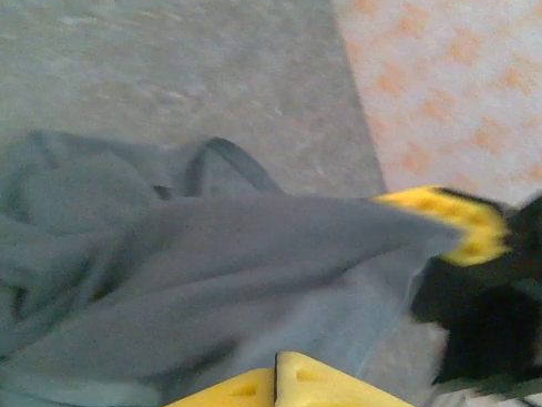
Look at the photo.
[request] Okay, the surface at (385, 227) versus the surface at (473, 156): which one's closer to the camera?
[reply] The surface at (385, 227).
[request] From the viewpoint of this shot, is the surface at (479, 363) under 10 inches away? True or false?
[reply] True.
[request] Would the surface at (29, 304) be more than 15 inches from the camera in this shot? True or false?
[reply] False.
